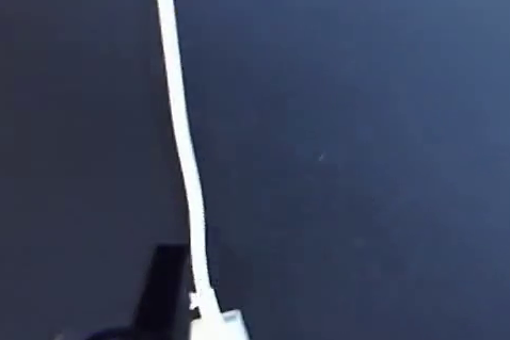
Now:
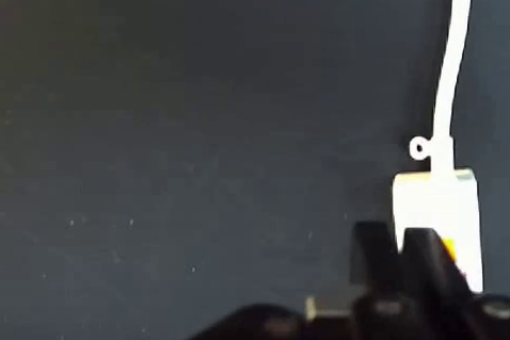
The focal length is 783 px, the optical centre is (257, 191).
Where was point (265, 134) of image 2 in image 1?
[66, 309]
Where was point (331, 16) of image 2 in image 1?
[99, 209]
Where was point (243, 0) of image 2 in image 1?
[27, 207]
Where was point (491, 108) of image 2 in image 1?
[239, 260]
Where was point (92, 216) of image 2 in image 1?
out of view
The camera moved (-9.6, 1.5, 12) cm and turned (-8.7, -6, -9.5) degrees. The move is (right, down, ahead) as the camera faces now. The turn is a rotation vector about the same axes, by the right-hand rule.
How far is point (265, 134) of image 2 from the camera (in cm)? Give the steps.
Same point in image 1: (66, 309)
Lens distortion: small
Without the rotation = (66, 309) rotated by (8.7, 6, 9.5) degrees = (145, 163)
Shift in x = 145 - 265 = -120 px
Pixels from centre = 145 - 257 = -112 px
Depth = (focal length × move right - pixels from centre × move ahead) / shift = (783 × (-9.6) - (-112) × 12) / (-120) = (-7516.8 - (-1344)) / (-120) = -6172.8 / (-120) = 51.4 cm
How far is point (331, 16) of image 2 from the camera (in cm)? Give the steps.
Same point in image 1: (99, 209)
Lens distortion: small
Without the rotation = (99, 209) rotated by (8.7, 6, 9.5) degrees = (191, 71)
Shift in x = 191 - 331 = -140 px
Pixels from centre = 191 - 257 = -66 px
Depth = (focal length × move right - pixels from centre × move ahead) / shift = (783 × (-9.6) - (-66) × 12) / (-140) = (-7516.8 - (-792)) / (-140) = -6724.8 / (-140) = 48.0 cm
